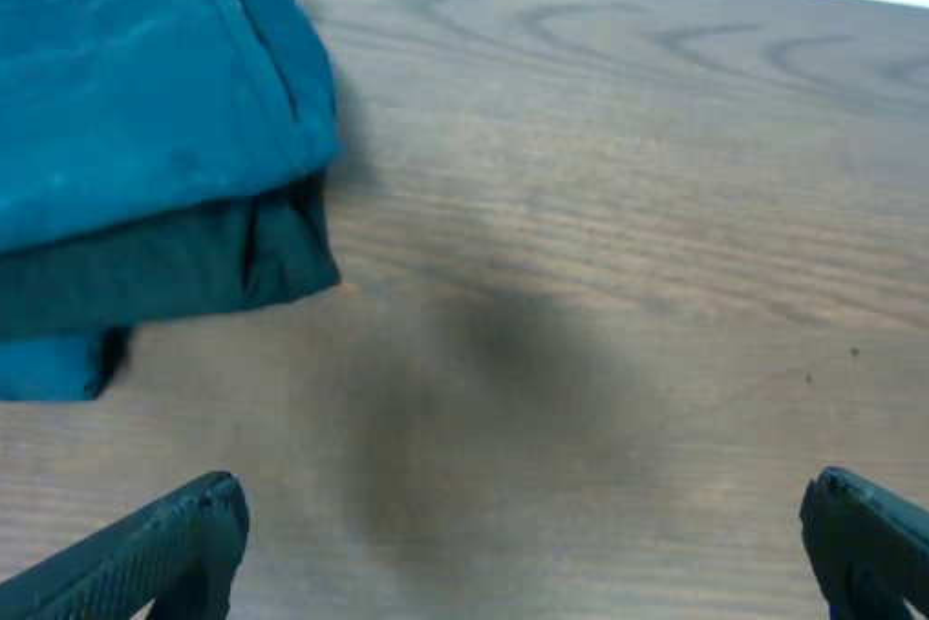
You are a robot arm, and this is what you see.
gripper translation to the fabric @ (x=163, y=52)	5.9 in left, 2.1 in up, 7.4 in forward.
